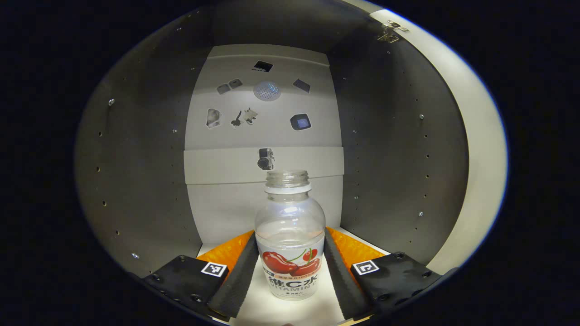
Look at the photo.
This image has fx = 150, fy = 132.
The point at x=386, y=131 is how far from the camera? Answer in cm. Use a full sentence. From the lens, the point at x=386, y=131 is about 20.6 cm away.
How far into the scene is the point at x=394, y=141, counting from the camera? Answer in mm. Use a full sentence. The point at x=394, y=141 appears at a camera distance of 191 mm.
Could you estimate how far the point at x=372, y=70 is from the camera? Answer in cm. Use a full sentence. Looking through the camera, the point at x=372, y=70 is about 19.7 cm away.
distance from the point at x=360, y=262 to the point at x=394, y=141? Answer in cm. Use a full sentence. In the real scene, the point at x=360, y=262 and the point at x=394, y=141 are separated by 21.5 cm, point to point.
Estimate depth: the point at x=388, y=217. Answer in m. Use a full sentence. The point at x=388, y=217 has a depth from the camera of 0.199 m.
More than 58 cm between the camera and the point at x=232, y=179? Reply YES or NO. NO
